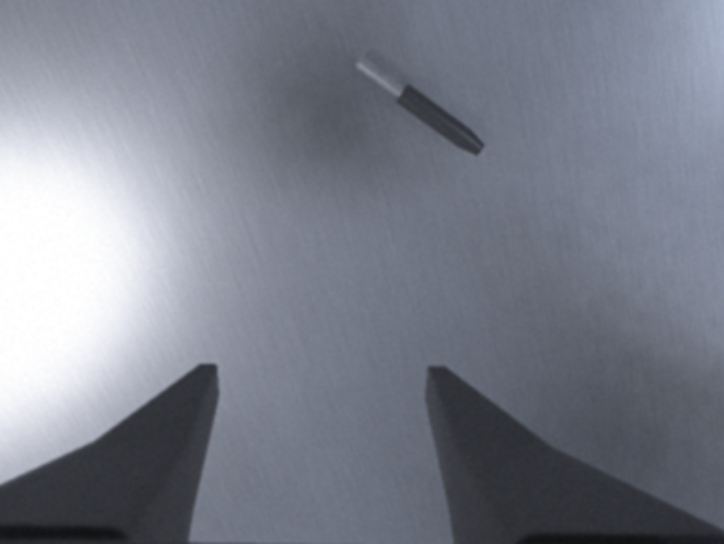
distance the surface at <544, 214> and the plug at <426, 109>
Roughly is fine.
6 centimeters

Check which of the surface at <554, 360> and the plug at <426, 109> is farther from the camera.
the surface at <554, 360>

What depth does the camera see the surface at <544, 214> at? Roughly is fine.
23 centimeters

